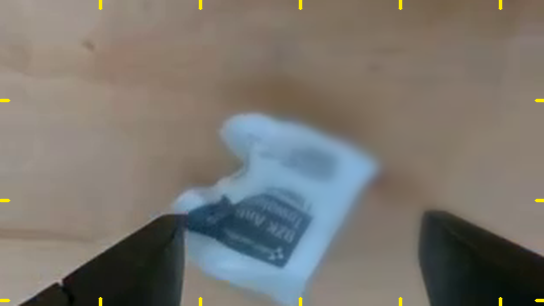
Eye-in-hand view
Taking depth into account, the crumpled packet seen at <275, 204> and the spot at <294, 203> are 0.5 cm apart.
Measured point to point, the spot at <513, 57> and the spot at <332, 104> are 5.1 cm apart.
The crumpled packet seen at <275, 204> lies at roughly 15.8 cm from the camera.
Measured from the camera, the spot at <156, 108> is 15.5 cm away.
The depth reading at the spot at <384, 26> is 15.1 cm.
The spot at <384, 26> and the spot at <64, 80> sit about 8.9 cm from each other.
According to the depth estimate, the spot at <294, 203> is 15.8 cm from the camera.
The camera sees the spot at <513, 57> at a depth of 15.4 cm.
